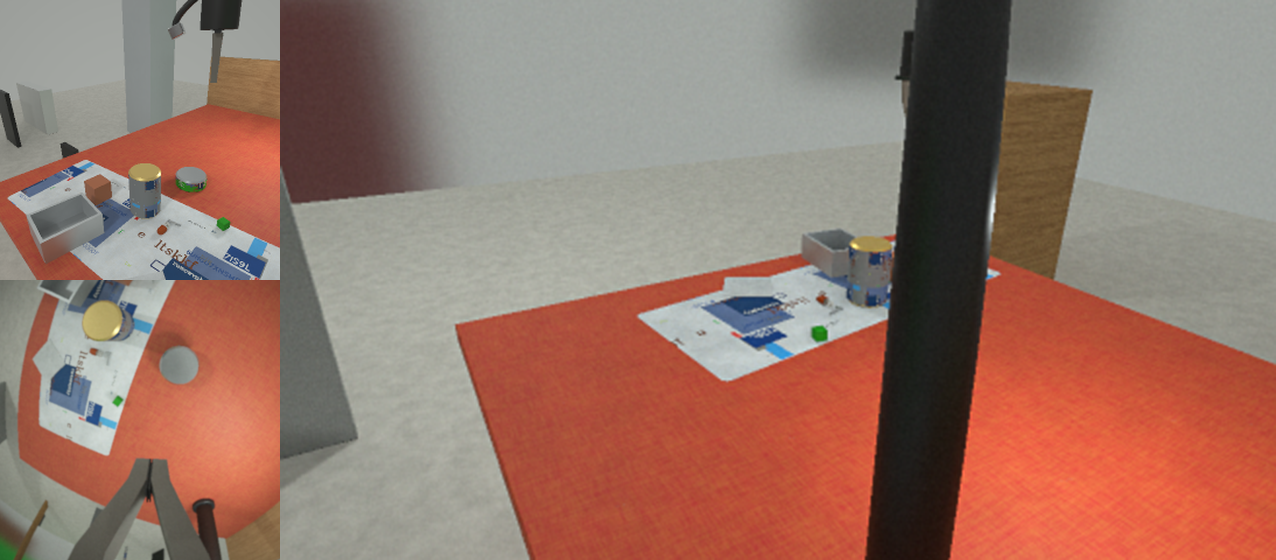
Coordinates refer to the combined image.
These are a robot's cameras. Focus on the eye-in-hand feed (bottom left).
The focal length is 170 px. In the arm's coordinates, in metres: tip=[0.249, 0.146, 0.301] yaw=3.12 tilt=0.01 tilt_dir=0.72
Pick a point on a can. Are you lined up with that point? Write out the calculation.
Can: pixel (180, 365)
Where the gripper would land: (163, 378)
Gap right in the picture ≈ 0.033 m
Gap up in the picture ≈ 0.037 m
Picture right, in the arm's axes = (cos(yaw), sin(yaw)) = (cos(3.12), sin(3.12)) = (-1.000, 0.022)
Picture up, in the arm's axes = (-sin(yaw), cos(yaw)) = (-0.022, -1.000)
Move = gap right × picture right + gap up × picture up = 0.033 × (-1.000, 0.022) + 0.037 × (-0.022, -1.000) = (-0.034, -0.036) m
Target = tip + move = (0.249, 0.146) + (-0.034, -0.036) = (0.215, 0.110) m
Distance to move = √((-0.034)² + (-0.036)²) = 0.050 m
Lined up (within 0.02 m)? 0.050 ≥ 0.02, so no
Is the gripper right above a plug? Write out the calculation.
Plug: pixel (96, 352)
Where the gripper would land: (163, 378)
Gap right in the picture ≈ -0.157 m
Gap up in the picture ≈ 0.068 m
Picture right, in the arm's axes = (cos(yaw), sin(yaw)) = (cos(3.12), sin(3.12)) = (-1.000, 0.022)
Picture up, in the arm's axes = (-sin(yaw), cos(yaw)) = (-0.022, -1.000)
Move = gap right × picture right + gap up × picture up = -0.157 × (-1.000, 0.022) + 0.068 × (-0.022, -1.000) = (0.156, -0.071) m
Target = tip + move = (0.249, 0.146) + (0.156, -0.071) = (0.405, 0.075) m
Distance to move = √(0.156² + (-0.071)²) = 0.171 m
Lined up (within 0.02 m)? 0.171 ≥ 0.02, so no
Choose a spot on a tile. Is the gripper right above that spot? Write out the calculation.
Tile: pixel (48, 361)
Where the gripper would land: (163, 378)
Gap right in the picture ≈ -0.314 m
Gap up in the picture ≈ 0.063 m
Picture right, in the arm's axes = (cos(yaw), sin(yaw)) = (cos(3.12), sin(3.12)) = (-1.000, 0.022)
Picture up, in the arm's axes = (-sin(yaw), cos(yaw)) = (-0.022, -1.000)
Move = gap right × picture right + gap up × picture up = -0.314 × (-1.000, 0.022) + 0.063 × (-0.022, -1.000) = (0.313, -0.070) m
Target = tip + move = (0.249, 0.146) + (0.313, -0.070) = (0.562, 0.076) m
Distance to move = √(0.313² + (-0.070)²) = 0.321 m
Lined up (within 0.02 m)? 0.321 ≥ 0.02, so no
